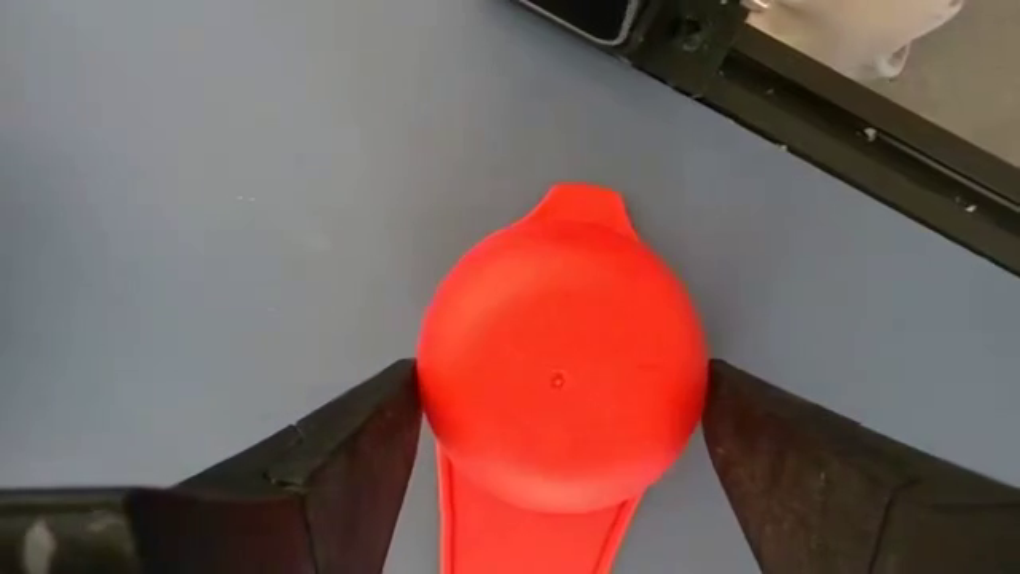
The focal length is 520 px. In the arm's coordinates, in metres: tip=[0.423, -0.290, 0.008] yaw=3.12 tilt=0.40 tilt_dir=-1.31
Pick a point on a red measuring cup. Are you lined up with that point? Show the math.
Red measuring cup: pixel (561, 380)
Where the gripper would land: (562, 381)
Offset right in the image ~ 0.001 m
Offset up in the image ~ 0.003 m
Image right, in the arm's axes = (cos(yaw), sin(yaw)) = (cos(3.12), sin(3.12)) = (-1.000, 0.022)
Image up, in the arm's axes = (-sin(yaw), cos(yaw)) = (-0.022, -1.000)
Move = offset right * image right + offset up * image up = 0.001 * (-1.000, 0.022) + 0.003 * (-0.022, -1.000) = (-0.001, -0.003) m
Goal = tip + move = (0.423, -0.290) + (-0.001, -0.003) = (0.422, -0.293) m
Distance to move = sqrt((-0.001)**2 + (-0.003)**2) = 0.003 m
Lined up (within 0.02 m)? 0.003 < 0.02, so yes
